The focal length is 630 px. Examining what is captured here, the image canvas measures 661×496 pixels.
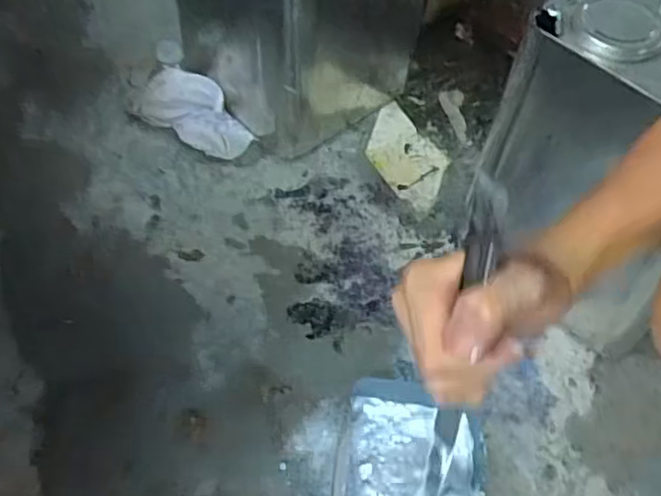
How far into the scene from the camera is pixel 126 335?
0.664 metres

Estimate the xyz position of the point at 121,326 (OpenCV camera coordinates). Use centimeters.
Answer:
(-22.1, 8.3, 67.0)

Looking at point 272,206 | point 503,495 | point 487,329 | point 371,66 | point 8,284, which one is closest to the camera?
point 487,329

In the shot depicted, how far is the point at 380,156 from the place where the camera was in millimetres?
822

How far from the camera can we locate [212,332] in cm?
67.3

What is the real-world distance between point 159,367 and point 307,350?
0.153 meters

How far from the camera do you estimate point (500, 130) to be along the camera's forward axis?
0.618m

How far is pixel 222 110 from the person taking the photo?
82.4 centimetres

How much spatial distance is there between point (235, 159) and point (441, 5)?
378 mm

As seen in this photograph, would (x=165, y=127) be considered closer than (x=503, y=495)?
No

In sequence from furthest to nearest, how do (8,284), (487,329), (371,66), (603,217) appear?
(371,66) > (8,284) > (603,217) > (487,329)

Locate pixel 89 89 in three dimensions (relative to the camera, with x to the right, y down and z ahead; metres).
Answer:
(-0.332, -0.218, 0.871)

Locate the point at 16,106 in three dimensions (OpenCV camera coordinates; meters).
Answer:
(-0.428, -0.192, 0.862)

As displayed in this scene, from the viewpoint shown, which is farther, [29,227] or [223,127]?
[223,127]

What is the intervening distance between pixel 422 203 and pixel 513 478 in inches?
13.14

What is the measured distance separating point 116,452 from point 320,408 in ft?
0.651

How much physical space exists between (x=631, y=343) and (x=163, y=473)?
1.626 feet

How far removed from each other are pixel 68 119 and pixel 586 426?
2.402 feet

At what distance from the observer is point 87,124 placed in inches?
33.11

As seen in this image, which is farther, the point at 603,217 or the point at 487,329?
the point at 603,217

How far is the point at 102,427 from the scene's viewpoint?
2.008ft

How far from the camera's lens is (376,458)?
1.684ft

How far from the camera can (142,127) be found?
832 millimetres
